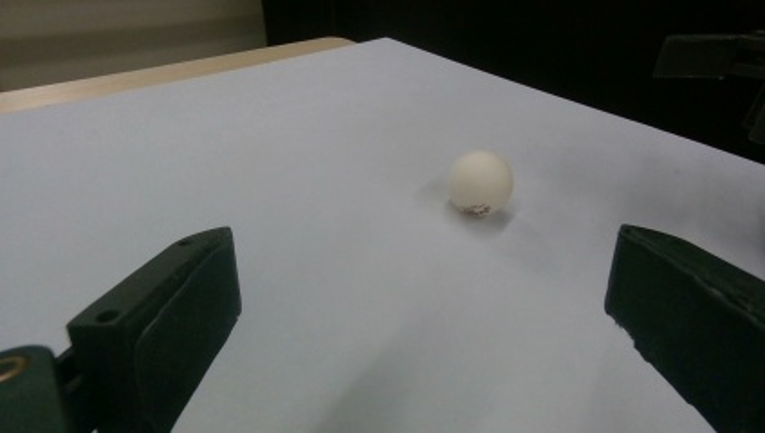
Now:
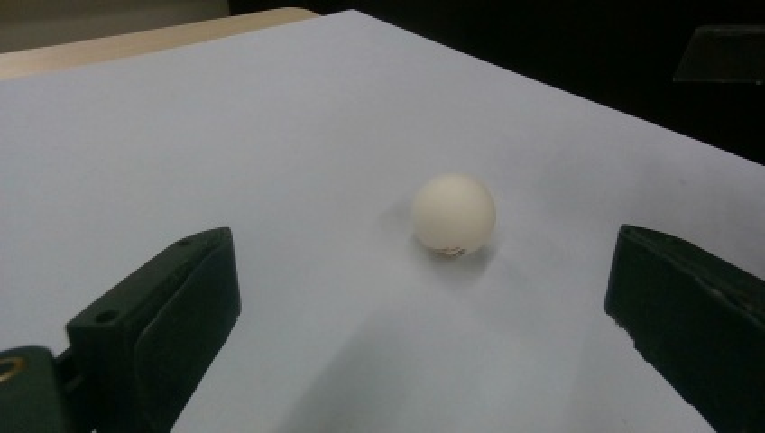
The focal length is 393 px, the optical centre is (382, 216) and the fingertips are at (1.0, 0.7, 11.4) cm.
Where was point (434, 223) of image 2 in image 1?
[464, 185]
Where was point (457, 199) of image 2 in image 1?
[483, 166]
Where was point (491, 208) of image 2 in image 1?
[510, 178]
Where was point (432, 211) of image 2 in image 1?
[462, 177]
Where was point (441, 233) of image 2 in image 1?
[470, 193]
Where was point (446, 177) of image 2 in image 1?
[473, 153]
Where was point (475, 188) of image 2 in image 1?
[498, 160]
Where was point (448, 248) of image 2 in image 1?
[476, 205]
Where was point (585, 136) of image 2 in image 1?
[589, 135]
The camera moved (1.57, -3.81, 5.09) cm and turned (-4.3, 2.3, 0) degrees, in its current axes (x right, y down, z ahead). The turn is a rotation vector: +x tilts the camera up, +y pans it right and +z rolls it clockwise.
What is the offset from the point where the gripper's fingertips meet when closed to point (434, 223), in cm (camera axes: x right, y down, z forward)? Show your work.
In image 1: (464, 185)
Lens distortion: small
With the camera's turn undone = (464, 185) rotated by (4.3, -2.3, 0) degrees = (448, 155)
Shift in y = 155 - 223 = -68 px
Pixels from centre = 155 - 216 = -61 px
Depth = (focal length * move down - pixels from centre * move ahead) / shift = (393 * (-3.81) - (-61) * 5.09) / (-68) = (-1497.33 - (-310.49)) / (-68) = -1186.84 / (-68) = 17.5 cm
Right of the camera = (x - centre x) * depth / focal length = (434 - 382) * 17.5 / 393 = 2.3 cm
Down from the camera = (y - centre y) * depth / focal length = (223 - 216) * 17.5 / 393 = 0.3 cm
Offset = (right, down, depth) - fingertips = (2.3, 0.3, 17.5) - (1.0, 0.7, 11.4) = (1.3, -0.4, 6.1) cm
Would closing now pinch that exact spot? no
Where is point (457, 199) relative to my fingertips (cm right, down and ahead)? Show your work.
In image 1: (483, 166)
Lens distortion: small
With the camera's turn undone = (483, 166) rotated by (4.3, -2.3, 0) degrees = (467, 136)
Shift in y = 136 - 199 = -63 px
Pixels from centre = 136 - 216 = -80 px
Depth = (focal length * move down - pixels from centre * move ahead) / shift = (393 * (-3.81) - (-80) * 5.09) / (-63) = (-1497.33 - (-407.2)) / (-63) = -1090.13 / (-63) = 17.3 cm
Right of the camera = (x - centre x) * depth / focal length = (457 - 382) * 17.3 / 393 = 3.3 cm
Down from the camera = (y - centre y) * depth / focal length = (199 - 216) * 17.3 / 393 = -0.7 cm
Offset = (right, down, depth) - fingertips = (3.3, -0.7, 17.3) - (1.0, 0.7, 11.4) = (2.3, -1.4, 5.9) cm
Would closing now pinch that exact spot? no
